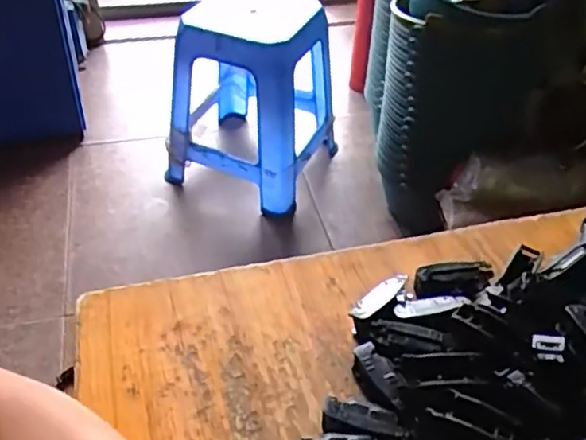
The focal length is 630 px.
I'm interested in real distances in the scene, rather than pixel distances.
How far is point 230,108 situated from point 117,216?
0.490m

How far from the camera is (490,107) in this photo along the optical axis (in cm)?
131.3

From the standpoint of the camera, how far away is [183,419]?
337mm

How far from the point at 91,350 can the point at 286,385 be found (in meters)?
0.116

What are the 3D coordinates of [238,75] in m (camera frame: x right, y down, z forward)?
(-0.151, -0.405, 1.724)

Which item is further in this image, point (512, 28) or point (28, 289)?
point (28, 289)

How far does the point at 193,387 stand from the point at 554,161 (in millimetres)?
1267

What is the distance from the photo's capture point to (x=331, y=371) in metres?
0.365

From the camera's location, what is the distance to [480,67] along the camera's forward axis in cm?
123.3

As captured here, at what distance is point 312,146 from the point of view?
64.25 inches

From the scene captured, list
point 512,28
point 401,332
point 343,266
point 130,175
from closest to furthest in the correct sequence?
point 401,332, point 343,266, point 512,28, point 130,175

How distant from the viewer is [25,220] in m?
1.442

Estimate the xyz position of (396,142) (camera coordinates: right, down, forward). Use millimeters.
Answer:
(230, -173, 1402)

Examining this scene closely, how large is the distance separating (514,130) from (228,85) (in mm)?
770

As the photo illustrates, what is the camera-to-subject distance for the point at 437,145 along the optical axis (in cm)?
136.3

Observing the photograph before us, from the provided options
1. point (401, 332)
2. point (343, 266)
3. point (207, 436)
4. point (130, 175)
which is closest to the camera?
point (207, 436)

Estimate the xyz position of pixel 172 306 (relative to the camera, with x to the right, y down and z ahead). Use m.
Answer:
(-0.076, 0.054, 0.393)

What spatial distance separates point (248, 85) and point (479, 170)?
2.523 ft

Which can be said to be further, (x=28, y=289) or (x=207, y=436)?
(x=28, y=289)

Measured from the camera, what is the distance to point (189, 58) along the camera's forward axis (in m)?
1.366

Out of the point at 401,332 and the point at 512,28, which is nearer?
the point at 401,332

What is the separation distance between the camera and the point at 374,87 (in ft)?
5.589

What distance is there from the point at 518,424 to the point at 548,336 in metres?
0.048
